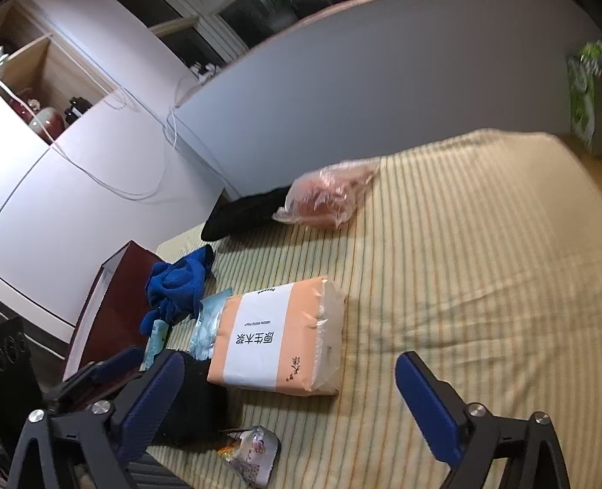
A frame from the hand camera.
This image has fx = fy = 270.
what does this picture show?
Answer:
A robot gripper is over a striped cloth surface with an assortment of household items on it, next to a white cabinet and a grey panel.
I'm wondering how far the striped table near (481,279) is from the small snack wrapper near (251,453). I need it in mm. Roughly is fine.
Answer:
Approximately 223 mm
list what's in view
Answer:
A tissue pack, a clear plastic bag with something pinkish in it, a blue cloth, a black item, a small shiny wrapper, a dark red box, a green package and the gripper are in view, with a striped cloth under most of them.
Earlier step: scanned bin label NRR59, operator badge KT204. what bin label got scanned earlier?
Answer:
The scanned bin label was NRR59.
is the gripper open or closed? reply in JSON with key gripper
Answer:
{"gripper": "open"}
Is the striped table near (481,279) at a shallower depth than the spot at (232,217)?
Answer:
Yep
